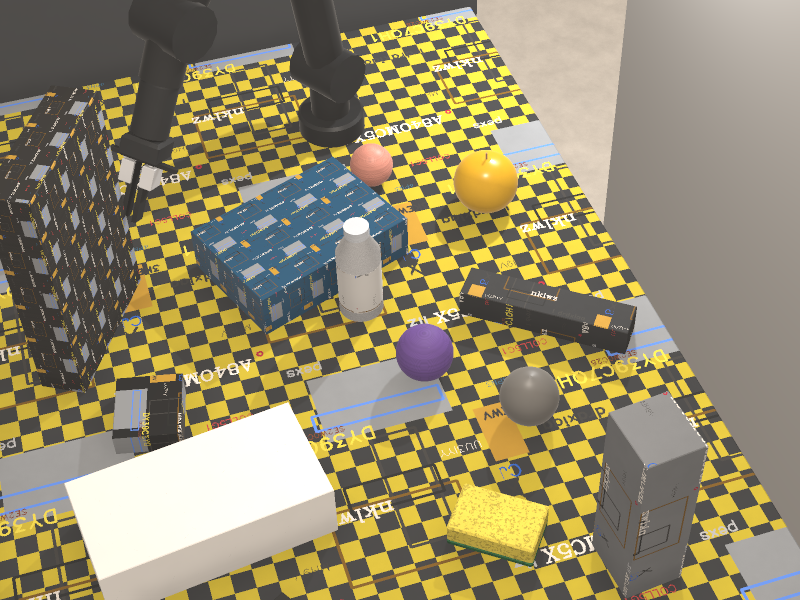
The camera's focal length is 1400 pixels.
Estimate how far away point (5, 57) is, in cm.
195.3
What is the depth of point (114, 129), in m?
1.955
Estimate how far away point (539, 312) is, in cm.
164.1
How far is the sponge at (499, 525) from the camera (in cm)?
146.1
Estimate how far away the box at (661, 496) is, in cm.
138.6
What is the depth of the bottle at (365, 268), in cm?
165.5
